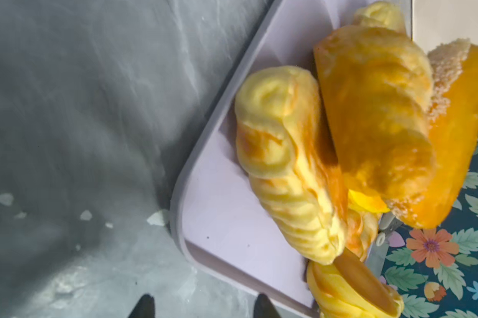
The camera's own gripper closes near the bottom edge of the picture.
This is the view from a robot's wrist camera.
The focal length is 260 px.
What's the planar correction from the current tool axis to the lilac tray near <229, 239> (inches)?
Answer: 0.6 to the right and 1.0 down
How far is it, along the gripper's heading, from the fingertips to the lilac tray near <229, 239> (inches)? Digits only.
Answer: 2.5
